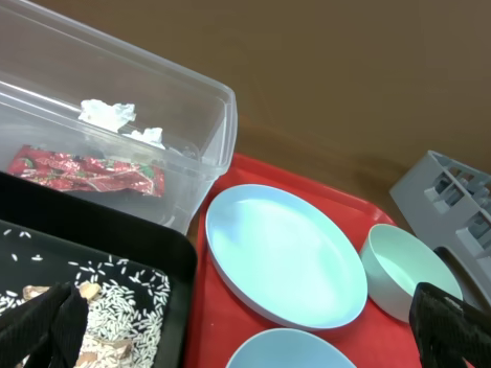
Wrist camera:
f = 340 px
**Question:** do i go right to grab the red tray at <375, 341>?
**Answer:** Yes.

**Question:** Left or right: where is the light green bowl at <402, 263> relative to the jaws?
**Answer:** Pretty sure it's right.

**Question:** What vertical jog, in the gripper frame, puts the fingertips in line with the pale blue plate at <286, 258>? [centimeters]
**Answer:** In the gripper's frame, the vertical correction needed to align with the pale blue plate at <286, 258> is 16.3 centimetres down.

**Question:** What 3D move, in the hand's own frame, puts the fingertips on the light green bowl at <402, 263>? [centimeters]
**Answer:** It's 19.7 centimetres right, 21.3 centimetres down and 27.0 centimetres forward in the gripper's frame.

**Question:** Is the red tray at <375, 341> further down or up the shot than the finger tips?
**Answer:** The red tray at <375, 341> is further down in the shot.

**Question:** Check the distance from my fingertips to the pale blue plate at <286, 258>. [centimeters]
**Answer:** Around 27.6 centimetres, I'd say.

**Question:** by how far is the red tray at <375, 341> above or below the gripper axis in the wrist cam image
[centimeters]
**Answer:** About 21.2 centimetres down.

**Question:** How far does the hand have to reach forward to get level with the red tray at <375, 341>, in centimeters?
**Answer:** 15.5 centimetres along the approach axis.

